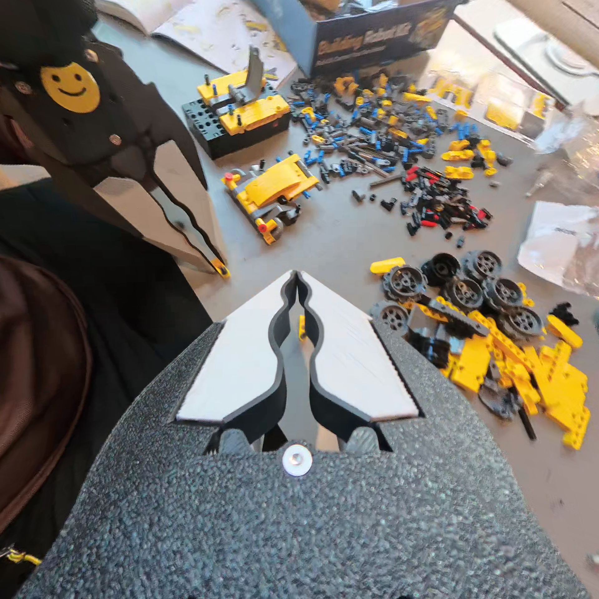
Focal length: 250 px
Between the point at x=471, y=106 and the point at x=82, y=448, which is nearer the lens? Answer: the point at x=82, y=448
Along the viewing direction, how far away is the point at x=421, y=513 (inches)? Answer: 1.7 inches
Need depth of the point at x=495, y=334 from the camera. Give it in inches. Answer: 9.3 inches
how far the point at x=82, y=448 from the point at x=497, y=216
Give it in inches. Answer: 20.5 inches
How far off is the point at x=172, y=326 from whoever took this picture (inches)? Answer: 15.4 inches
